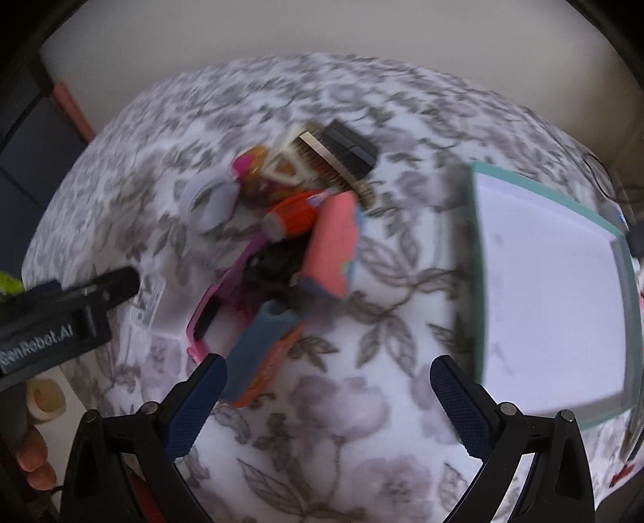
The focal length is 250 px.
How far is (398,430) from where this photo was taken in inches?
5.47

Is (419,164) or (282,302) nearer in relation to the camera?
(282,302)

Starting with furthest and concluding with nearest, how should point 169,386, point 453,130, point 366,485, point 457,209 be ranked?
point 453,130
point 457,209
point 169,386
point 366,485

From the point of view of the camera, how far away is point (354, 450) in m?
0.136

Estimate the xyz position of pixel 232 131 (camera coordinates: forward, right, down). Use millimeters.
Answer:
(251, -118, -191)

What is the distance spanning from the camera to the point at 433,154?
0.214 meters

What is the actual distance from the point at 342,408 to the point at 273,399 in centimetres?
4.7

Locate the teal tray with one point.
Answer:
(628, 257)

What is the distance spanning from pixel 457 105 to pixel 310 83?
0.219m

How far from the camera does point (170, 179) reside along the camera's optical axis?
23.3 cm

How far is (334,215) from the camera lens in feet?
0.498

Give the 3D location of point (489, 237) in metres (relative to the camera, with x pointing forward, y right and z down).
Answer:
(0.178, 0.140, -0.040)

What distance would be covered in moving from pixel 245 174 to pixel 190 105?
1.020ft

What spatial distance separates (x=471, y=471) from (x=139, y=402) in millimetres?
273

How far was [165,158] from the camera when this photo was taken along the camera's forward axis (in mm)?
250

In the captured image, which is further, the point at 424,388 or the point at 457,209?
the point at 457,209

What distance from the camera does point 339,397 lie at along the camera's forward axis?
150mm

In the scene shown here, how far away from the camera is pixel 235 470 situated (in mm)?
133
